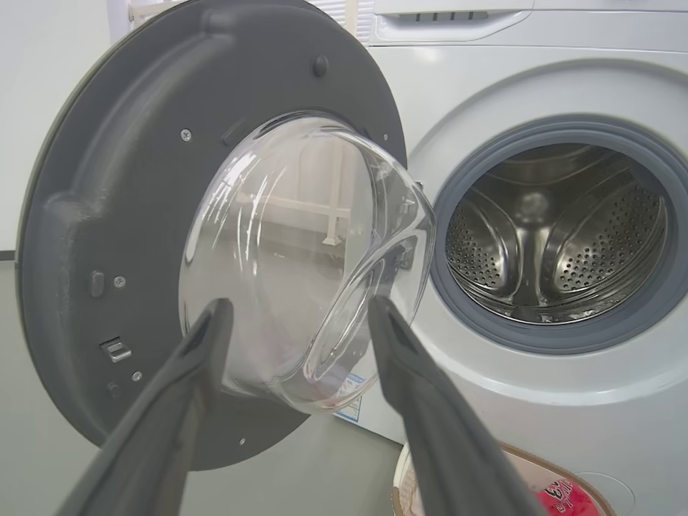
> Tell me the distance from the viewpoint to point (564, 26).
approx. 478 millimetres
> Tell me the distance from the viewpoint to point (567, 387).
approx. 613 millimetres
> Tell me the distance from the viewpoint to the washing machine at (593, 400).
approx. 588 millimetres
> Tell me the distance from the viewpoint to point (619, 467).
approx. 599 millimetres
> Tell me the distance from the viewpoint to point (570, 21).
approx. 476 millimetres
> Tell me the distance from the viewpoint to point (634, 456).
approx. 583 millimetres
